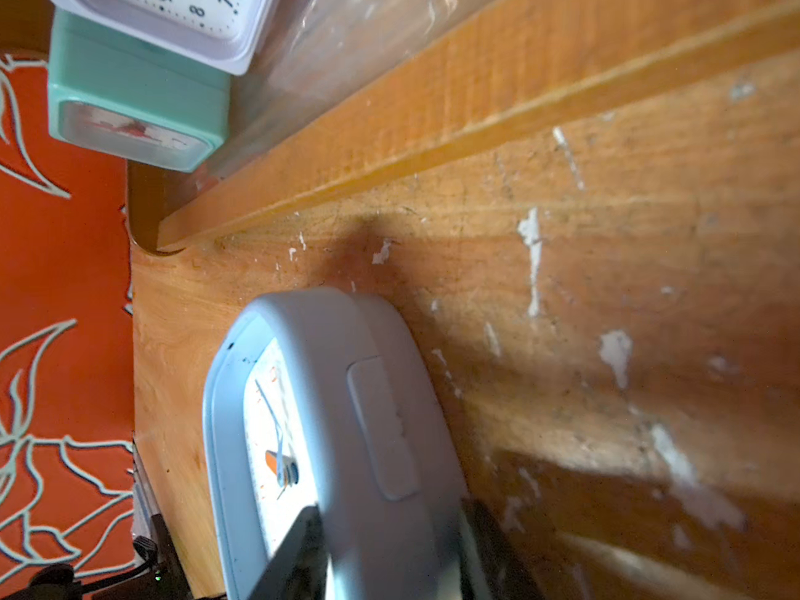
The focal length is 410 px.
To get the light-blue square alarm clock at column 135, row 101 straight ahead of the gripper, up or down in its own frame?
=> up
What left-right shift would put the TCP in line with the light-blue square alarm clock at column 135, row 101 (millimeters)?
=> left 98
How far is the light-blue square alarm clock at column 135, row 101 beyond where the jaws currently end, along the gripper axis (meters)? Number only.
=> 0.105
